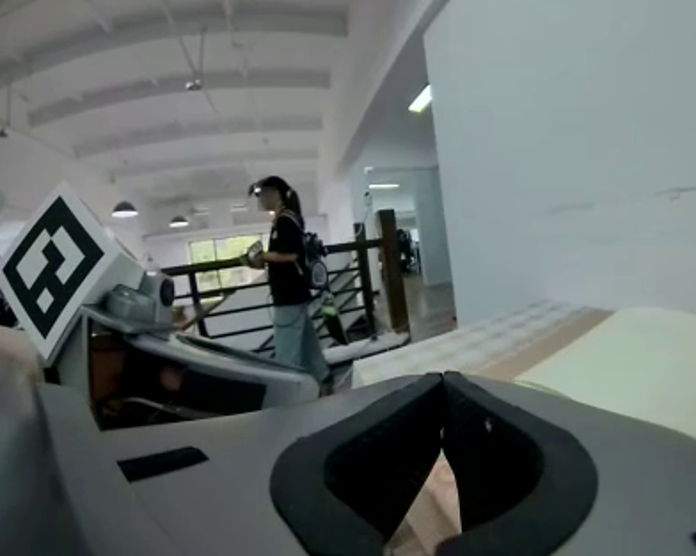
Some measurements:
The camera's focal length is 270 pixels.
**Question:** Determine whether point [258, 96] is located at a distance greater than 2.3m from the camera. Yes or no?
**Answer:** Yes.

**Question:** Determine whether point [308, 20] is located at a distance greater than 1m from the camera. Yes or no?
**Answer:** Yes.

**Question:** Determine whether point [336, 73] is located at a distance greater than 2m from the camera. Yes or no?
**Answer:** Yes.

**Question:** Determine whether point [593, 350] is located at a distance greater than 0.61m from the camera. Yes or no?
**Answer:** No.

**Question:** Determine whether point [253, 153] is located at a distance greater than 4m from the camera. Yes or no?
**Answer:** Yes.

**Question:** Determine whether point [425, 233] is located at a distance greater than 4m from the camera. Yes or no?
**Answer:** Yes.

